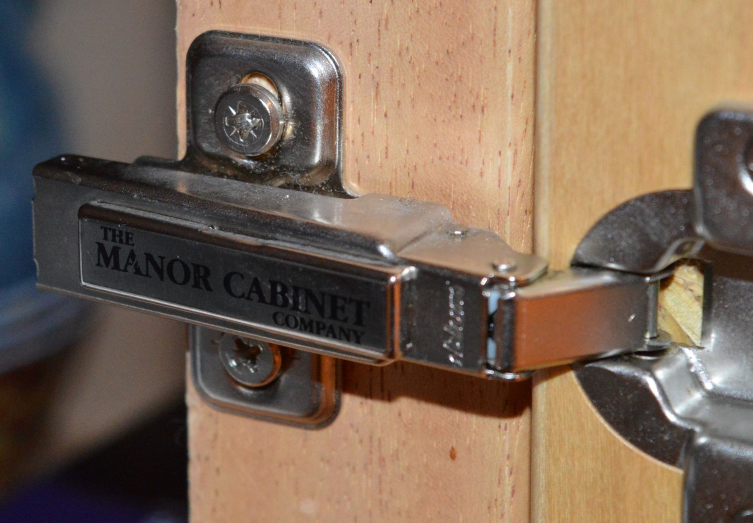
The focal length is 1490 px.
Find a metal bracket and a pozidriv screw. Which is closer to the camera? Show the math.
Metal bracket: at (310, 239), depth ≈ 14.9 cm
Pozidriv screw: at (250, 360), depth ≈ 17.5 cm
Depths: 14.9 < 17.5
Answer: metal bracket
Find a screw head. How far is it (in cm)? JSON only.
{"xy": [248, 119], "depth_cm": 16.3}
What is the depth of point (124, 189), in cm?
16.1
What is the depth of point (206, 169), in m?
0.17
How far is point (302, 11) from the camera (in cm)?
15.9
